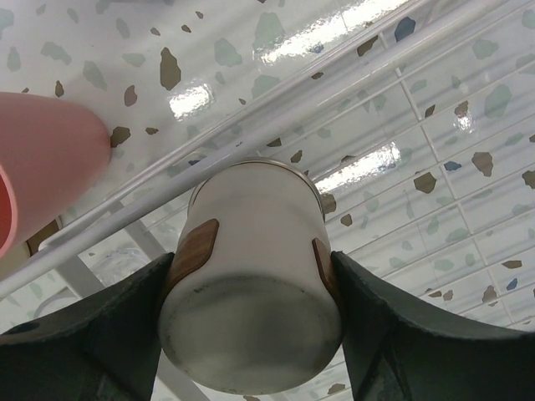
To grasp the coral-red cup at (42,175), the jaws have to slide left.
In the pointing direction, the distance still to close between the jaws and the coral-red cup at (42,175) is 0.027m.
